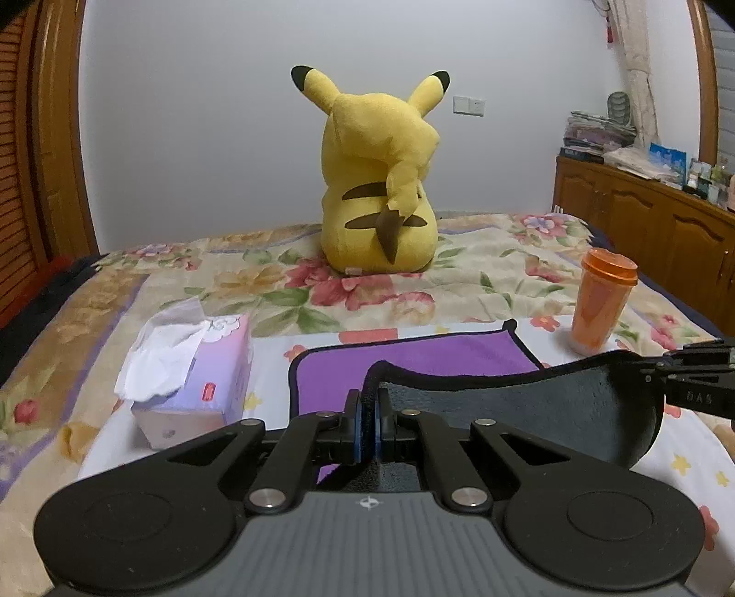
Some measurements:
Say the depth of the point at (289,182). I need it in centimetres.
150.2 centimetres, roughly.
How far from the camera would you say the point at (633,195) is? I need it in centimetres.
Its depth is about 114.4 centimetres.
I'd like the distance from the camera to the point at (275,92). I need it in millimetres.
1265 millimetres or so.
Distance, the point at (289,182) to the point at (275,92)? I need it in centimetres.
About 45.6 centimetres apart.
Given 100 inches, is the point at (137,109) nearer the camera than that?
yep
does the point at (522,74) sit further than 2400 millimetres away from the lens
nope
